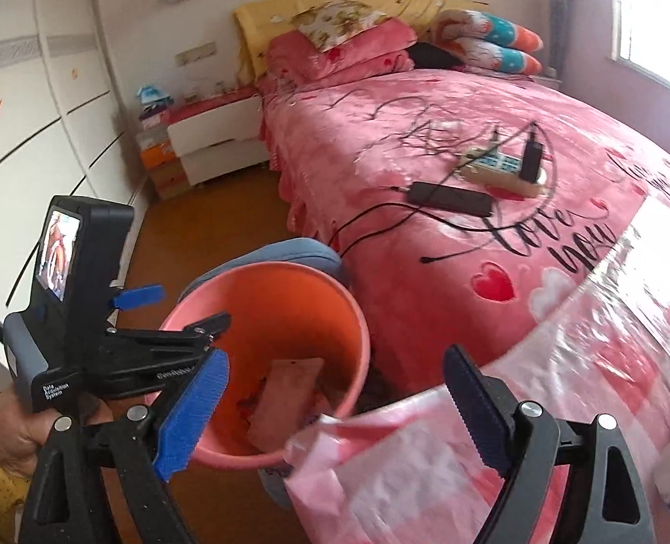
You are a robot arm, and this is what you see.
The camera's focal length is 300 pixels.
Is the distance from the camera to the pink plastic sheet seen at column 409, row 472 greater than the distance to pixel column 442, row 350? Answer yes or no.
No.
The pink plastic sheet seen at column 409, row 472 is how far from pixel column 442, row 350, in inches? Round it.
Around 8 inches, point to point.
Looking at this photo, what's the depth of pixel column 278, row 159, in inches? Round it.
I'd estimate 44 inches.
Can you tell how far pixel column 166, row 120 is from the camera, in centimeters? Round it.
129 centimeters, roughly.
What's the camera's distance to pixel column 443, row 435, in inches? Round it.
I'd estimate 5 inches.
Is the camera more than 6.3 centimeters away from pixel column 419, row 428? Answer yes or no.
Yes.
